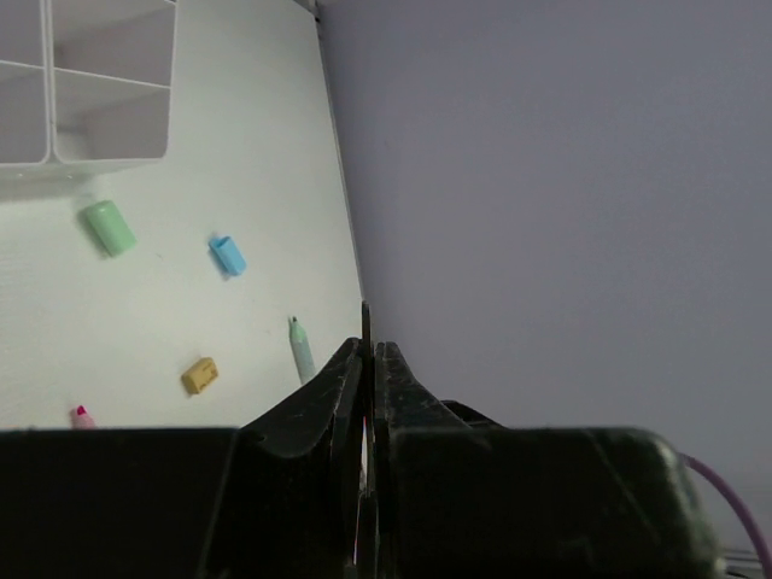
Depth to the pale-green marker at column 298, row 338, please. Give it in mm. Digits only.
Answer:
616
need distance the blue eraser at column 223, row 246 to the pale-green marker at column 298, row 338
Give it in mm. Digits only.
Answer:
175
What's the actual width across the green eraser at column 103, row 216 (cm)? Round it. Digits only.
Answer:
2
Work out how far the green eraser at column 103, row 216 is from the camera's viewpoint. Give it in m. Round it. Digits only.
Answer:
0.36
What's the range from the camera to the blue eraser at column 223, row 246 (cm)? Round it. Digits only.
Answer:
49
